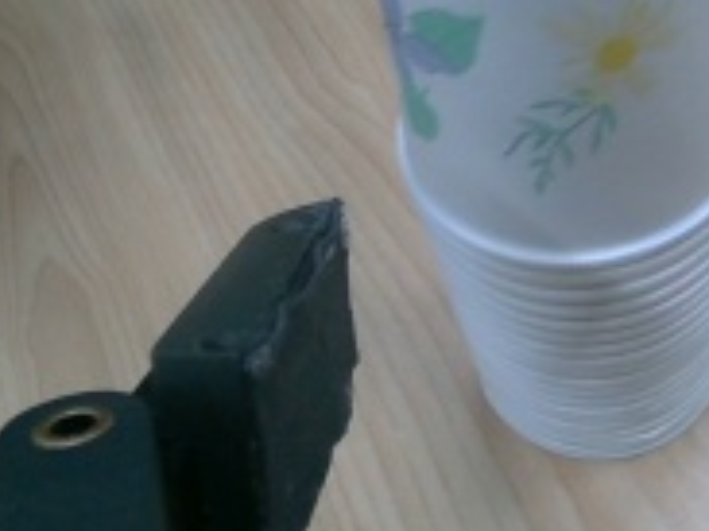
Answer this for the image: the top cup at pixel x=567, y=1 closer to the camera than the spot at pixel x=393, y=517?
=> Yep.
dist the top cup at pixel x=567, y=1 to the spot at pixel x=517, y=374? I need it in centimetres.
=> 10.8
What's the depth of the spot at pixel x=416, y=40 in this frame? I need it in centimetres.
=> 12.6
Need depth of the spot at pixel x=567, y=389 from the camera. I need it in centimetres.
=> 19.0
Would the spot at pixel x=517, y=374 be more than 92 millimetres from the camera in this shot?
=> Yep.
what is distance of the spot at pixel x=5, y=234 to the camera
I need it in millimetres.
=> 335
